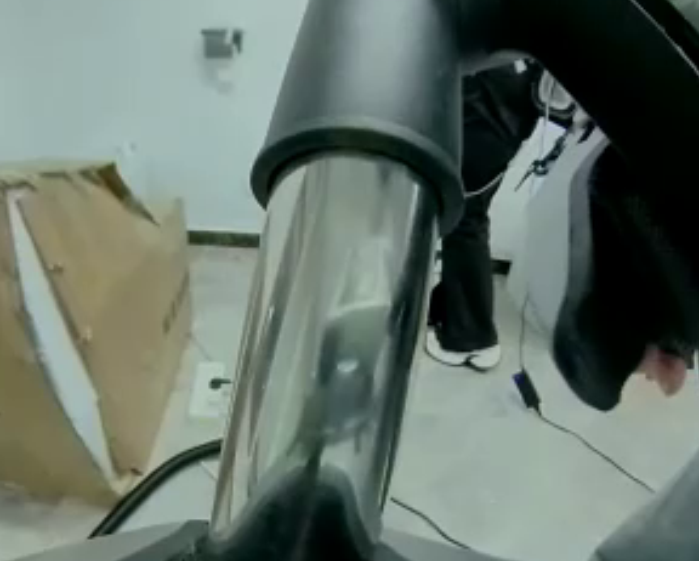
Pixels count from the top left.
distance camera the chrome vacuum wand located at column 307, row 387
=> 0.082 meters.
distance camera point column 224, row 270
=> 1.719 meters.
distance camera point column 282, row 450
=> 0.077 meters.
